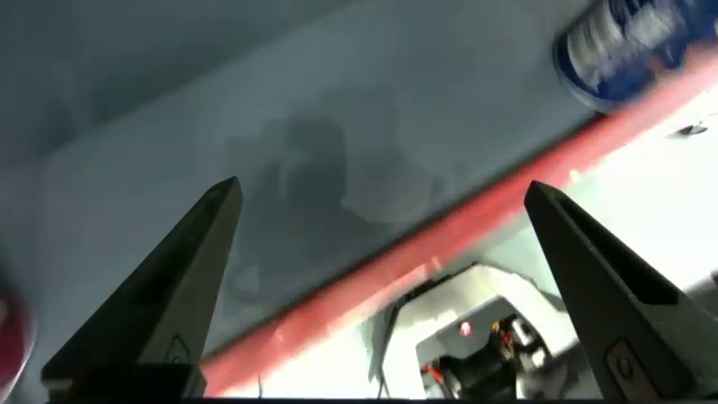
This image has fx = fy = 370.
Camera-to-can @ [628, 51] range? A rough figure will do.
19 cm
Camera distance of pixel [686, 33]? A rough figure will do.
17 cm
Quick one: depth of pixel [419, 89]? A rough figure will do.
23 cm
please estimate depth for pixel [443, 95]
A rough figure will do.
23 cm
